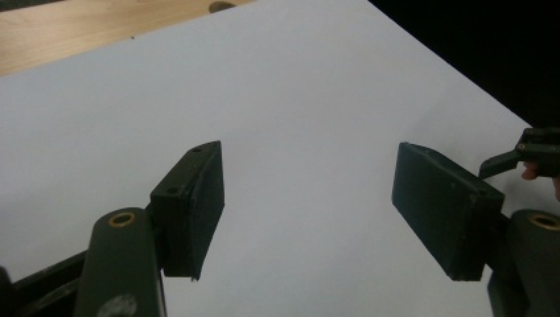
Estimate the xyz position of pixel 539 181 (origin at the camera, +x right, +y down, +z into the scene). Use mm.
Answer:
(346, 31, 380)

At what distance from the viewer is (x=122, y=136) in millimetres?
239

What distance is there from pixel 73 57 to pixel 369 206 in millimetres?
312

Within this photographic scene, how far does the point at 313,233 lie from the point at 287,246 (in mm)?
27

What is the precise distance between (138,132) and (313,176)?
0.16 m

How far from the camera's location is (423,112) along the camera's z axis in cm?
37.9

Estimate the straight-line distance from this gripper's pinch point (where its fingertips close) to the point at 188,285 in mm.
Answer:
141

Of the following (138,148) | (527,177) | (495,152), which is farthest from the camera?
(495,152)

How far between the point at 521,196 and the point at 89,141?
0.47m

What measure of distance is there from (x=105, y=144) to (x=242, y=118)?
12.1cm

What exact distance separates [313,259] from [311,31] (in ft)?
1.01

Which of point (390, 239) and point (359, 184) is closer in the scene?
point (390, 239)

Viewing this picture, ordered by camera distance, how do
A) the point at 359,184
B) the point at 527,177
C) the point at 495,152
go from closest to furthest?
the point at 359,184 → the point at 527,177 → the point at 495,152

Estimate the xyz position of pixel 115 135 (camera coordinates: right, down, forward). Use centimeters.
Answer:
(-13.7, -2.0, 23.8)

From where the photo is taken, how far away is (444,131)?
0.37 meters

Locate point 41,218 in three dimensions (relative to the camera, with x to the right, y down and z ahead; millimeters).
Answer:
(-162, 41, 193)

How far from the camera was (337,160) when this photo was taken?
11.57 inches

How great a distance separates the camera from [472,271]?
7.6cm

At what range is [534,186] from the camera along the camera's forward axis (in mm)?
370

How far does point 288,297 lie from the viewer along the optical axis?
8.32 inches

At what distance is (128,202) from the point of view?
0.21 m

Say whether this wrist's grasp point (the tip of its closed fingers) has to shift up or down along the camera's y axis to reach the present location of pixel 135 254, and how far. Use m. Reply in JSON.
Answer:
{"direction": "down", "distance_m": 0.018}

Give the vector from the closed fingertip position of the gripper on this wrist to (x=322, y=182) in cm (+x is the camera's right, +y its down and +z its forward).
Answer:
(3.1, 2.1, 16.2)

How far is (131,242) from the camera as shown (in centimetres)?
6.2

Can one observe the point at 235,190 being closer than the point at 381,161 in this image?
Yes

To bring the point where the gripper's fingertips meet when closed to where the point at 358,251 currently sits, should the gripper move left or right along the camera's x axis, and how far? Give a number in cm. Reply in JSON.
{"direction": "right", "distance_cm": 5.8}

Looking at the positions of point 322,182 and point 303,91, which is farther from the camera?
point 303,91
